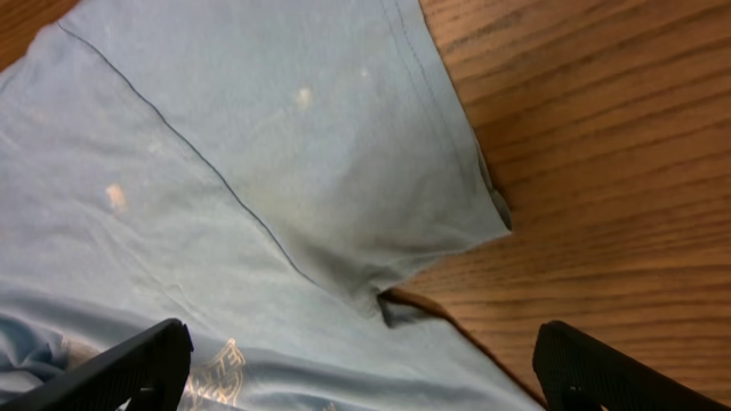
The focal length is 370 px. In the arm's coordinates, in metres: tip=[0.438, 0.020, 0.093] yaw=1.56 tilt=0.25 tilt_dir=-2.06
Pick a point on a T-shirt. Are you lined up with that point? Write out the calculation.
T-shirt: pixel (244, 178)
Where the gripper would land: (407, 215)
Error right in the picture ≈ -0.090 m
Error up in the picture ≈ 0.013 m
Picture right, in the arm's axes = (cos(yaw), sin(yaw)) = (cos(1.56), sin(1.56)) = (0.011, 1.000)
Picture up, in the arm's axes = (-sin(yaw), cos(yaw)) = (-1.000, 0.011)
Move = error right × picture right + error up × picture up = -0.090 × (0.011, 1.000) + 0.013 × (-1.000, 0.011) = (-0.014, -0.090) m
Target = tip + move = (0.438, 0.020) + (-0.014, -0.090) = (0.424, -0.070) m
Length of the move = √((-0.014)² + (-0.090)²) = 0.091 m
Lined up (within 0.02 m)? 0.091 ≥ 0.02, so no
